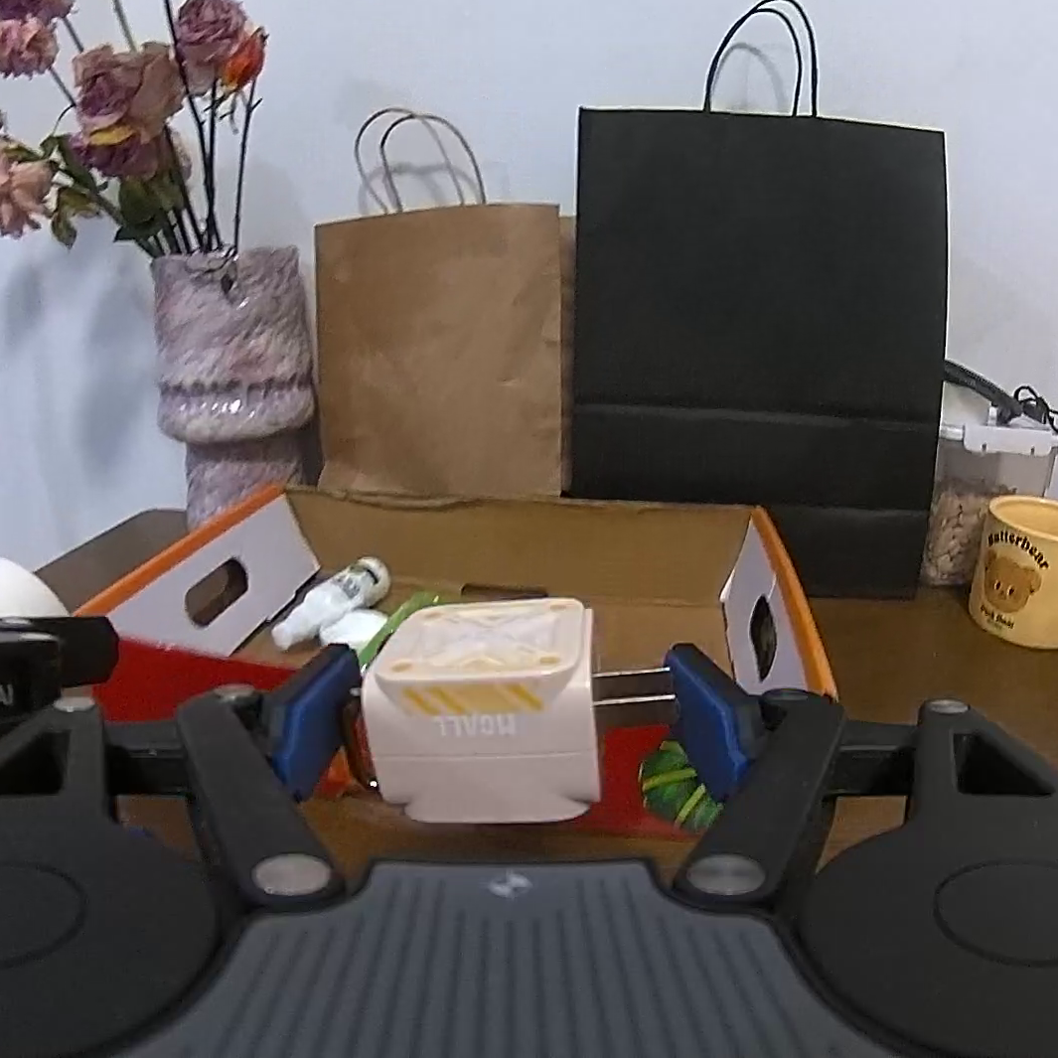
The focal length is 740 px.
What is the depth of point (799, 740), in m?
0.081
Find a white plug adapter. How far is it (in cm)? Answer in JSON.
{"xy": [482, 711], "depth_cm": 11.7}
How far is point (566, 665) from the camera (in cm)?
11.8
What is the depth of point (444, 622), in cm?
13.6
